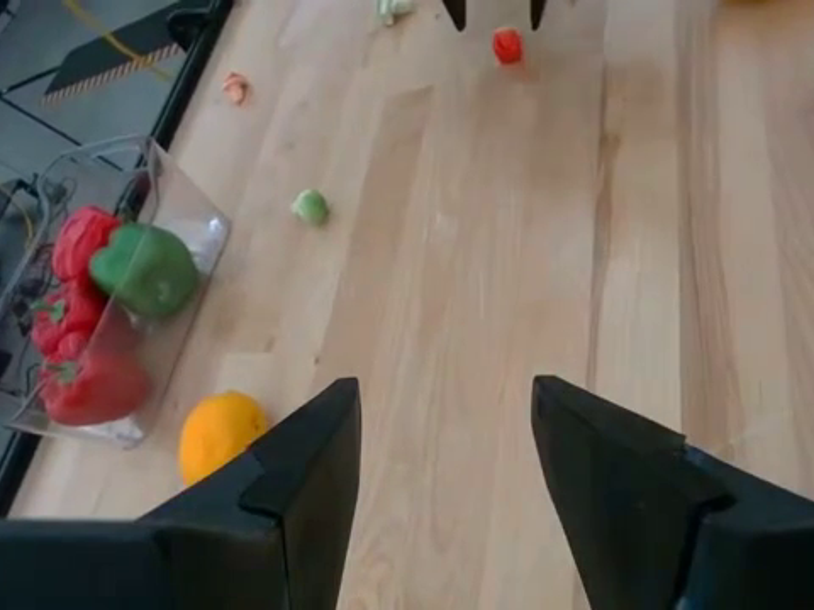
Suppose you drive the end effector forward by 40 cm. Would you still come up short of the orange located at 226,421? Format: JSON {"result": false}
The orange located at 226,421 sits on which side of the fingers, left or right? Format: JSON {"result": "left"}
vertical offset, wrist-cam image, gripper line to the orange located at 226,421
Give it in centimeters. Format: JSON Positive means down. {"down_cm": 13.4}
